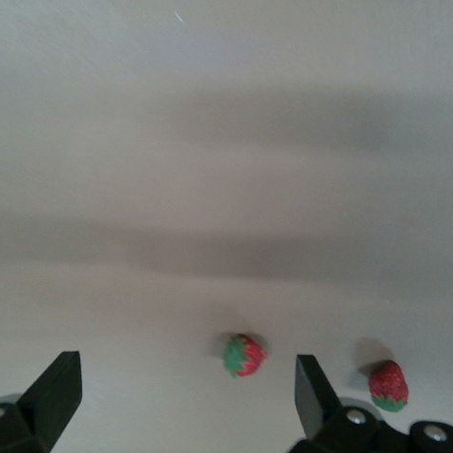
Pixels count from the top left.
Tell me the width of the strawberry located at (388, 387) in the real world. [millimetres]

roughly 30 mm

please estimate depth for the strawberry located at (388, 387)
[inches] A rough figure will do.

It's roughly 12 in from the lens.

